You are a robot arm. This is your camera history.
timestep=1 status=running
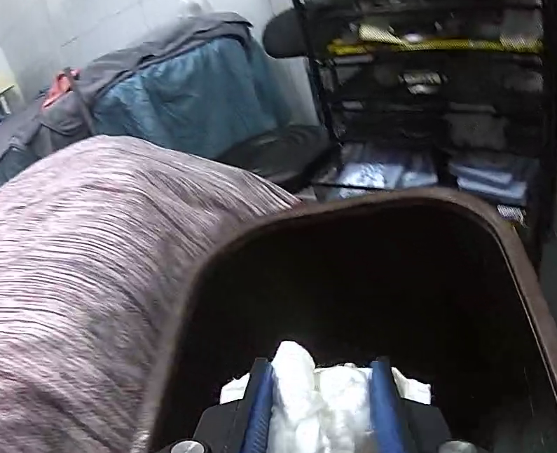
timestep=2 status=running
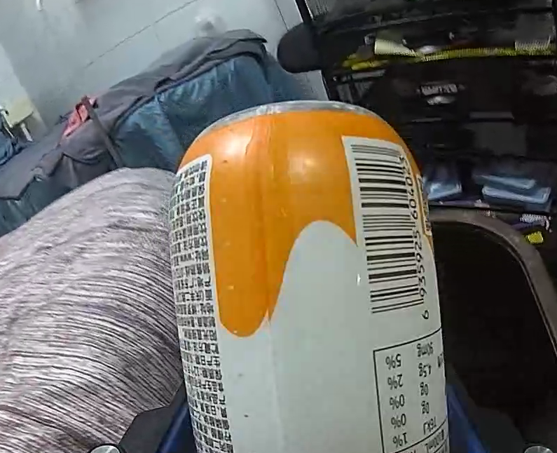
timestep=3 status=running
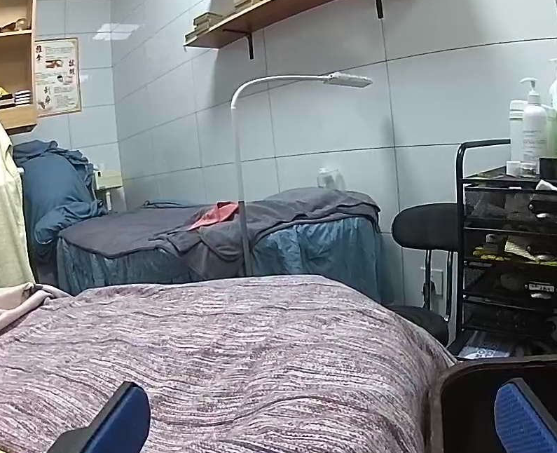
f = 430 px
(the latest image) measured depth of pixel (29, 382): 41.2 centimetres
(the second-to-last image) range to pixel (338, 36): 56.6 centimetres
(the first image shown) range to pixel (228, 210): 37.4 centimetres
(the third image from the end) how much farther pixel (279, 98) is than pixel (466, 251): 100.5 centimetres
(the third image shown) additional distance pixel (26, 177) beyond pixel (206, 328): 184.9 centimetres
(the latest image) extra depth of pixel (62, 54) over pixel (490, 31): 169.3 centimetres
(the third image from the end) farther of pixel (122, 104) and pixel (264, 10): pixel (264, 10)
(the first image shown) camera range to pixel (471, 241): 25.5 centimetres
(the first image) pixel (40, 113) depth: 85.8 centimetres
